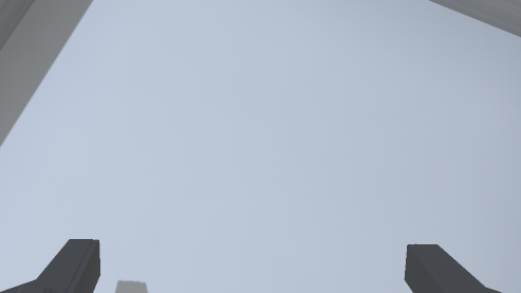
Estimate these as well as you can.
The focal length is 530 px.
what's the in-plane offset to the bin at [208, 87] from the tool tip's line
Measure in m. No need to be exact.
left 0.01 meters, then up 0.03 meters
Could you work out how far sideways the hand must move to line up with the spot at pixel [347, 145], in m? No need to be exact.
right 0.04 meters
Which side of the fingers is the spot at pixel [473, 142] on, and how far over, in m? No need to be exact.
right 0.09 meters
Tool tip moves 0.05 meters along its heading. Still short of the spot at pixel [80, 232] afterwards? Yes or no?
no
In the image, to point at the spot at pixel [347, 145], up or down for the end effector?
up
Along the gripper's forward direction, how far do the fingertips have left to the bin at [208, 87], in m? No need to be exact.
approximately 0.07 meters
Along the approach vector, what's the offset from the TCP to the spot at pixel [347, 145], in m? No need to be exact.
approximately 0.06 meters
